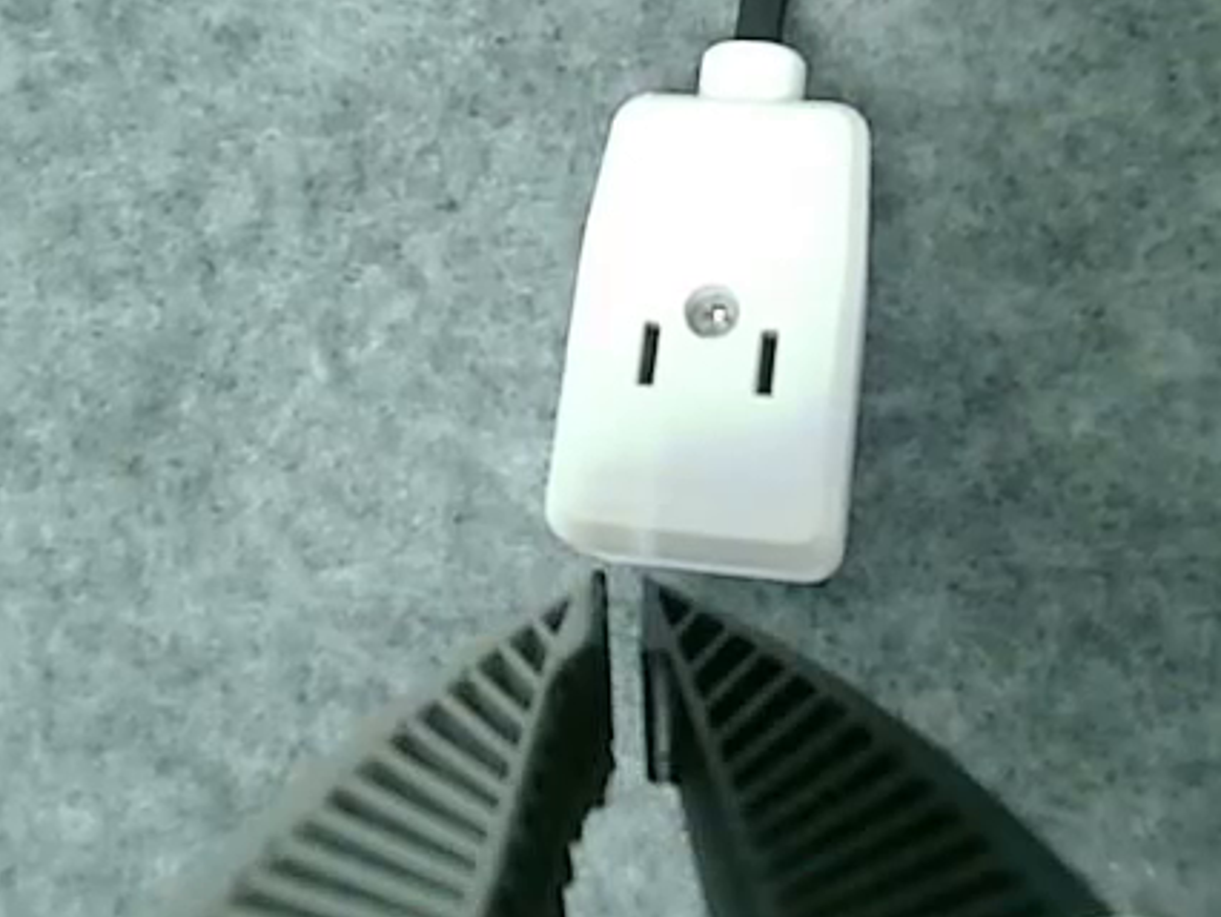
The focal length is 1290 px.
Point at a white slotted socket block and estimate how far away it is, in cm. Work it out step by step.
Pixel: (706, 376)
Endpoints: (574, 290), (864, 323)
Size in the image = sqrt((864 - 574)^2 + (323 - 290)^2) = 292 px
Real size: about 3.0 cm
Distance from the camera = focal length * real size / size in the image = 1290 * 3.0 / 292 = 13.3 cm
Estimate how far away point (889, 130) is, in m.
0.151
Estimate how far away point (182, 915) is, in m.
0.081
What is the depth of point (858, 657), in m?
0.147
